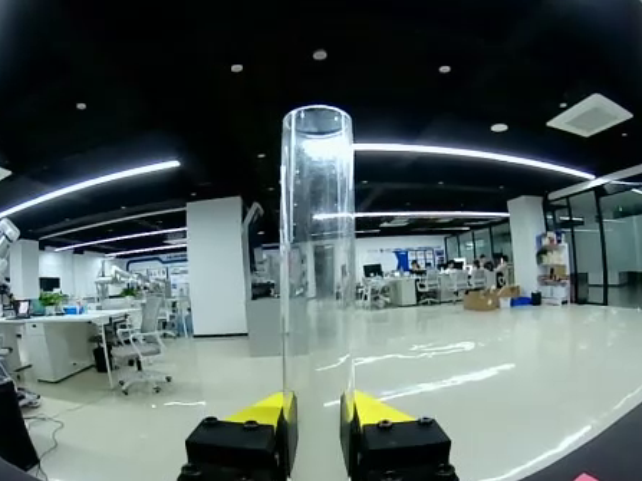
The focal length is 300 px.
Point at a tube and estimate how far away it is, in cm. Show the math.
Pixel: (315, 211)
Edges: (283, 357), (352, 357)
Size in pixels = 352 - 283 = 69 px
Physical size ~ 2.2 cm
Distance = focal length * physical size / size in pixels = 300 * 2.2 / 69 = 9.6 cm
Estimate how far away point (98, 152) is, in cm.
268.0
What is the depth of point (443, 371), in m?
2.655
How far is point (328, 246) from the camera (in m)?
0.095
